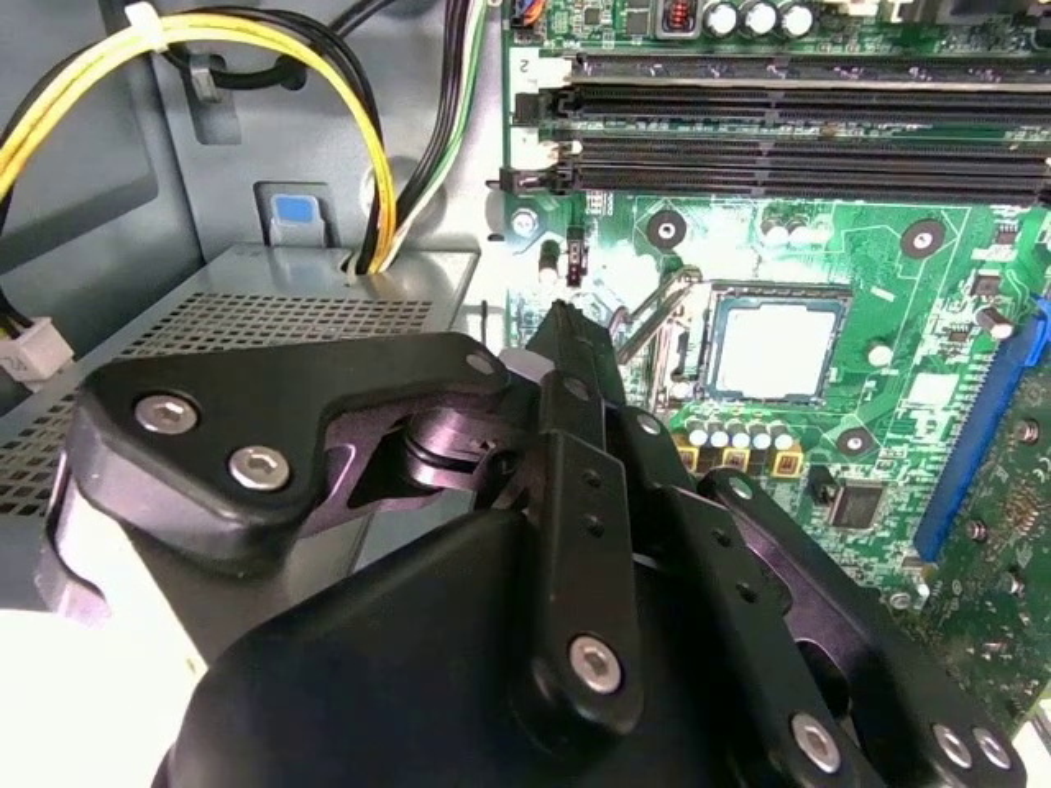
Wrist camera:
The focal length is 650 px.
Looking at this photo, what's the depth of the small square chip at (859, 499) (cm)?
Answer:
24.1 cm
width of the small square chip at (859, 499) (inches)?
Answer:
0.7 in
